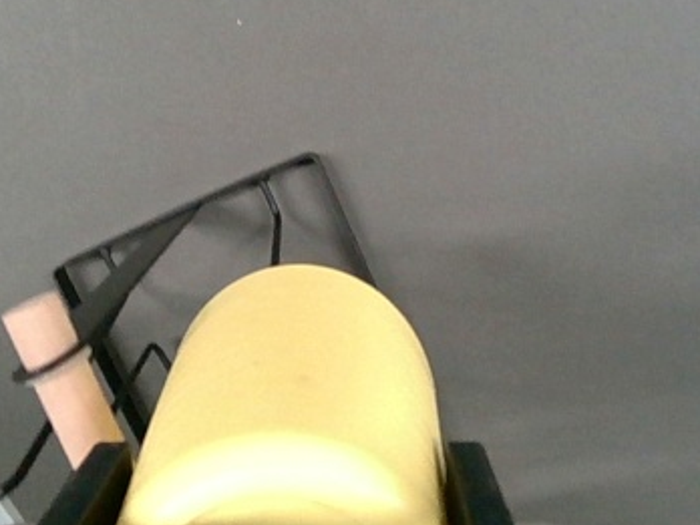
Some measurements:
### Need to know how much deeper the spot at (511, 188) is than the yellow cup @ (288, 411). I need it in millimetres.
220 millimeters

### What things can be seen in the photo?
A yellow rounded object, a black wire rack, a pale pinkish cylinder, dark gripper fingers and a grey surface.

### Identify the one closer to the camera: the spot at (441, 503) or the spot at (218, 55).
The spot at (441, 503)

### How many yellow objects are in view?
There is one yellow object.

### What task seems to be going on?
Gripping a yellow cup-like object near a rack.

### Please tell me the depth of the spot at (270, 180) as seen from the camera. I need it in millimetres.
349 millimeters

